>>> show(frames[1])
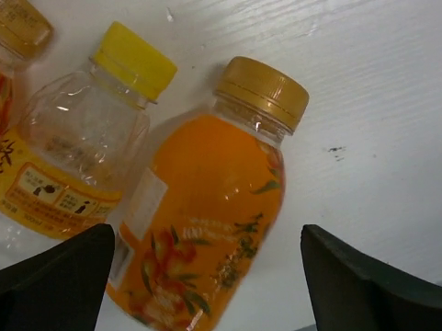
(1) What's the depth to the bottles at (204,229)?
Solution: 13.3 centimeters.
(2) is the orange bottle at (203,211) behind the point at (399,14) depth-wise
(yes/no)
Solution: No.
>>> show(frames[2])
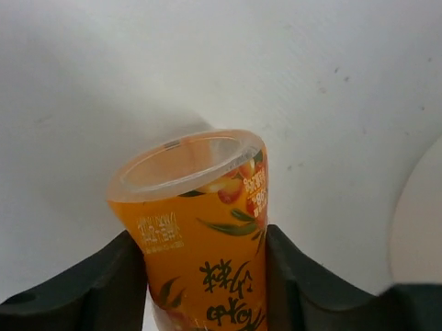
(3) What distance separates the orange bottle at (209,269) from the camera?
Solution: 11.2 centimeters.
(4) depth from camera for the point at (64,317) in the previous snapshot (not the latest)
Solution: 10.3 centimeters.
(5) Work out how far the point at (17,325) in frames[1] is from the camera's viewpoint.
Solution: 8.0 centimeters.
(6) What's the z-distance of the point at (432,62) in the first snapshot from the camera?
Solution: 18.2 centimeters.
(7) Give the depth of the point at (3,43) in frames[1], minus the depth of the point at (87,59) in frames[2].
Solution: -3.9 centimeters.
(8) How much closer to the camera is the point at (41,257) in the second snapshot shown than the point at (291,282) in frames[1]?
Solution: 4.8 centimeters.
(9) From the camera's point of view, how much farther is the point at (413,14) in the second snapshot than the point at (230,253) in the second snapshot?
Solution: 10.7 centimeters.
